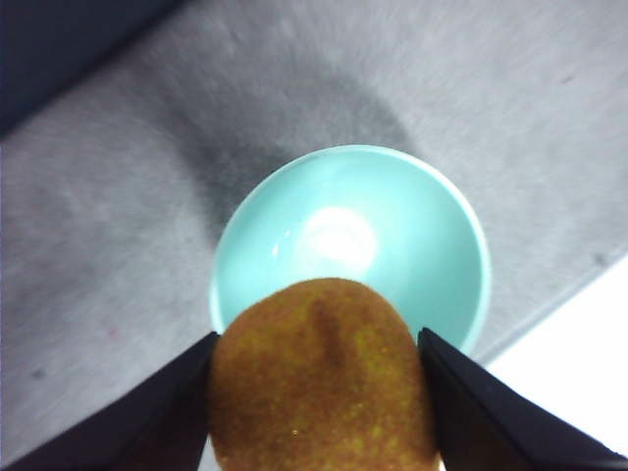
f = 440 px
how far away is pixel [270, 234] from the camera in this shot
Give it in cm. 22.2 cm
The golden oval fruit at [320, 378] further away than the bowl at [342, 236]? no
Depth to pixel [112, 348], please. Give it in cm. 23.6 cm
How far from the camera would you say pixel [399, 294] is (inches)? 9.2 in
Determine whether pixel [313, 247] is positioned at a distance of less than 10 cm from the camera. no
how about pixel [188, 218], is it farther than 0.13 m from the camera yes
